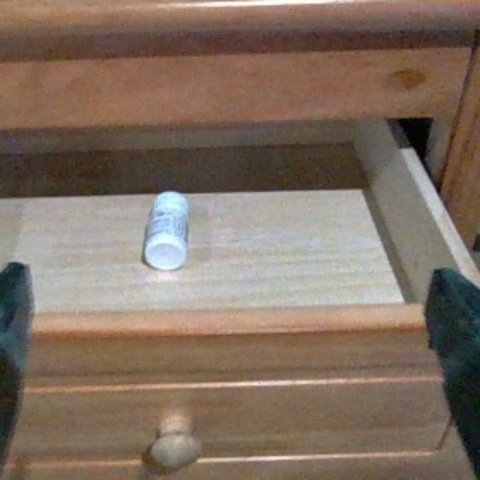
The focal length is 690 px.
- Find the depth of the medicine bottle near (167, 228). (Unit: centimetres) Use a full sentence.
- Relative to the camera, the medicine bottle near (167, 228) sits at a depth of 48.5 cm.
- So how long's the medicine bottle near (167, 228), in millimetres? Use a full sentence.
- At its longest, the medicine bottle near (167, 228) measures roughly 62 mm.
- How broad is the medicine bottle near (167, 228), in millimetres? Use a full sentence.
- A gripper closing on the medicine bottle near (167, 228) needs an opening of about 30 mm.
